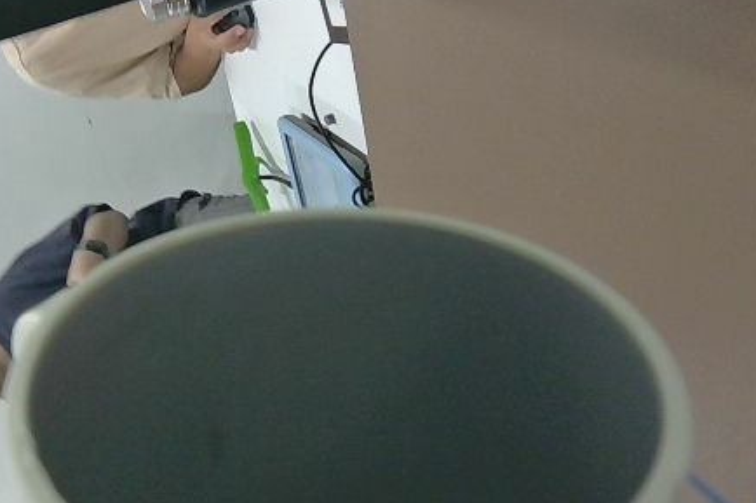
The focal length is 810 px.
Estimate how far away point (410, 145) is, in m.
0.63
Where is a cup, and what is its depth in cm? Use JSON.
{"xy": [351, 387], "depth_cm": 14.7}
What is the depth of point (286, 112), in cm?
115.9
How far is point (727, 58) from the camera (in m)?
0.35
